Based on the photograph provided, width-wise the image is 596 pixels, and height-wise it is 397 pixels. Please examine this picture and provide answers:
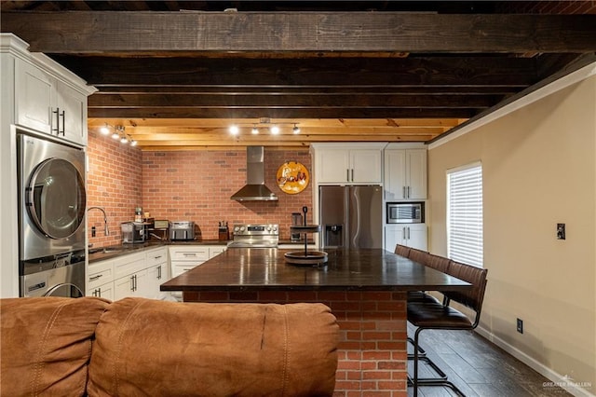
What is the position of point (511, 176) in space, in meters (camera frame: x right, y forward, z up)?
(2.02, 3.01, 0.21)

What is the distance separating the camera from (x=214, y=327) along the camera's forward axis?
40.3 inches

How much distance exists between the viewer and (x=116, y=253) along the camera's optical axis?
139 inches

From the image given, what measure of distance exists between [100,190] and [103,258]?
1.42 metres

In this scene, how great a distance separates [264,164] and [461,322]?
13.3ft

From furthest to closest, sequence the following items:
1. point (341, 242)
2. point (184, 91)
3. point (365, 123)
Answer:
point (341, 242) > point (365, 123) > point (184, 91)

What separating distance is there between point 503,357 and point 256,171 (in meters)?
4.01

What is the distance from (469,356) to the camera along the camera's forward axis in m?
2.95

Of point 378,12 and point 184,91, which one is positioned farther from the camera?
point 184,91

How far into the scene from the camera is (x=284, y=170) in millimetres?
5520

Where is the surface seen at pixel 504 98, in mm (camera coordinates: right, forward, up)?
(1965, 3037, 953)

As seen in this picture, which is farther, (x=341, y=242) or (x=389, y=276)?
(x=341, y=242)

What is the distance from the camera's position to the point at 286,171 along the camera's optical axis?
18.1ft

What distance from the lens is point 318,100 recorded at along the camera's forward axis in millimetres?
3100

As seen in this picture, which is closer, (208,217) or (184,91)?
(184,91)

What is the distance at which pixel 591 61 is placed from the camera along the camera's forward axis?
2143 mm

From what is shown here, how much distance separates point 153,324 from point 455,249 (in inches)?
159

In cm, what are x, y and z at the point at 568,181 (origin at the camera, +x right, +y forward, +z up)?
(199, 234, 13)

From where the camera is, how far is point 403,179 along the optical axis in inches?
197

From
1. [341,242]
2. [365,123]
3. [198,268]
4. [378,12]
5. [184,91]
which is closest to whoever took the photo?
[378,12]

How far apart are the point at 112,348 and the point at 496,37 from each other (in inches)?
96.0

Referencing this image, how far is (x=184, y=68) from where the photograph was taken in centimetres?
252

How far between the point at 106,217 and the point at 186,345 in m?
4.10
